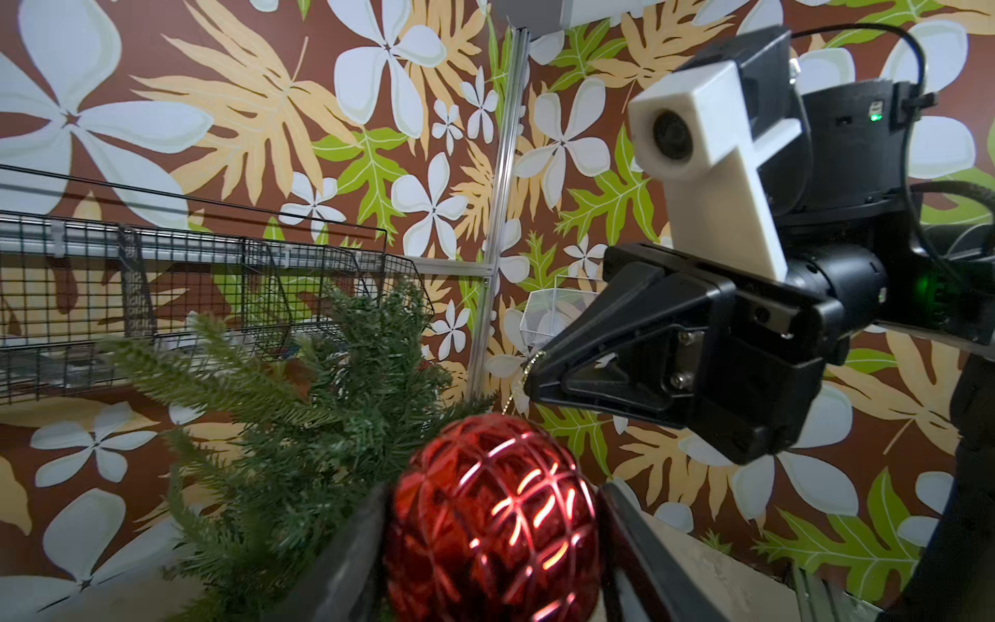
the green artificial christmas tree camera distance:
21 cm
